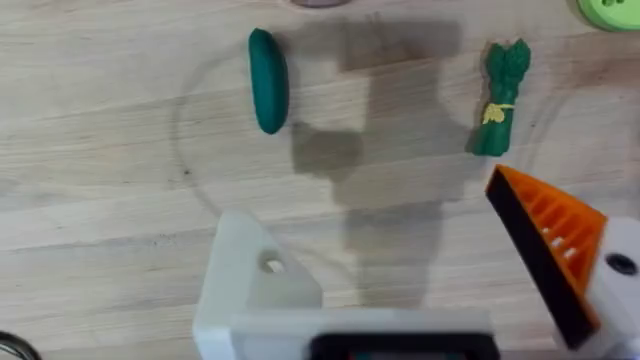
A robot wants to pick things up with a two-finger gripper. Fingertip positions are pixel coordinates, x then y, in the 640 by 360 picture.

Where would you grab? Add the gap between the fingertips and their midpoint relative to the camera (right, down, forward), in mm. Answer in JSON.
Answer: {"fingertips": [[244, 86], [299, 82]], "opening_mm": 54, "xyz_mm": [-44, -96, 353]}

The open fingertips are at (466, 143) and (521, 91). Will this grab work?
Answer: No

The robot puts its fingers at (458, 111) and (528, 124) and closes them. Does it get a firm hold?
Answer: Yes

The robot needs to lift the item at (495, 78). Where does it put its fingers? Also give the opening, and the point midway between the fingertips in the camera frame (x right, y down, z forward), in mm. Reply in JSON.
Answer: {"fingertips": [[472, 99], [520, 102]], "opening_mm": 44, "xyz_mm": [167, -77, 339]}

